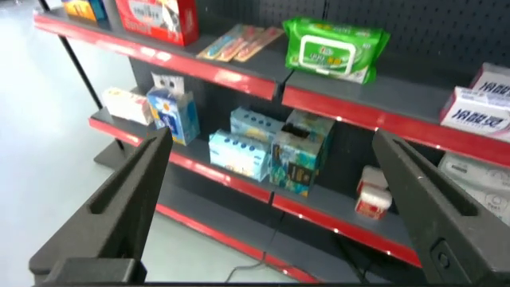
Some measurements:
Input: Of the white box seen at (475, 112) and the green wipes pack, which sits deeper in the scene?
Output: green wipes pack
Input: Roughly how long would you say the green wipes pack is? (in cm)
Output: 18.8
